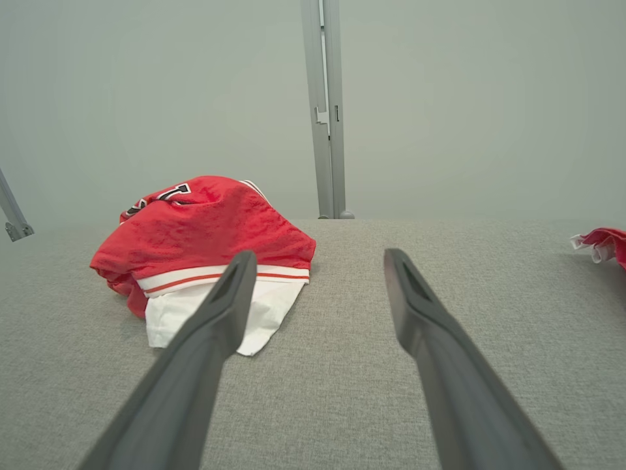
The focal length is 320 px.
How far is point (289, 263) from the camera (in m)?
0.341
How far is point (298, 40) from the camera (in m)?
0.680
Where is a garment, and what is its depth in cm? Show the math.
Pixel: (204, 228)
Endpoints: (146, 329), (267, 200)
Size in pixels = √((267 − 146)² + (329 − 200)²) = 177 px
Actual size ≈ 16.3 cm
Depth = focal length × actual size ÷ size in pixels = 320 × 16.3 ÷ 177 = 29.5 cm
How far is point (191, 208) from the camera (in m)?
0.293
